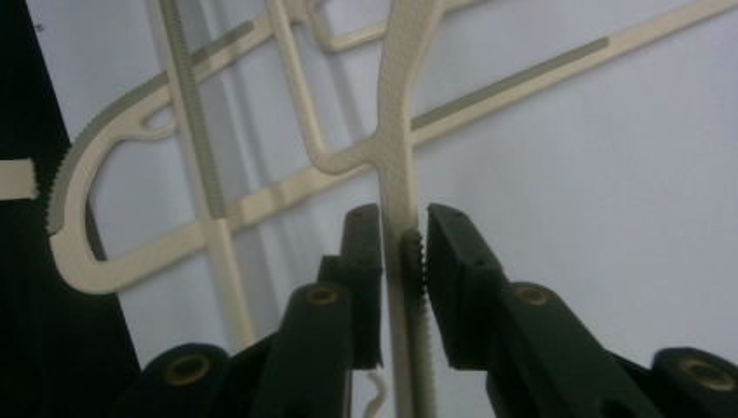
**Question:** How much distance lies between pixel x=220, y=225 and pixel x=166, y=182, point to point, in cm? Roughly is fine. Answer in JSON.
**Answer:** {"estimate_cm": 3}

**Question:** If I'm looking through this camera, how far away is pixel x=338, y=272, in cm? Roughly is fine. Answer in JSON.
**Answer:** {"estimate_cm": 8}

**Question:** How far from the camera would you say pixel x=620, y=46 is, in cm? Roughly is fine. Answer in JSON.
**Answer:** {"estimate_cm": 22}

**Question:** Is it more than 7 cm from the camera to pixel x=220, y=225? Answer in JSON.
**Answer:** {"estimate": true}

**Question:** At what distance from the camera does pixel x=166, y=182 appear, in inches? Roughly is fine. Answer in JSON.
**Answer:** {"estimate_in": 6}

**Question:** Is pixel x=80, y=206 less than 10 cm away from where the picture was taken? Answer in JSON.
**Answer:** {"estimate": false}

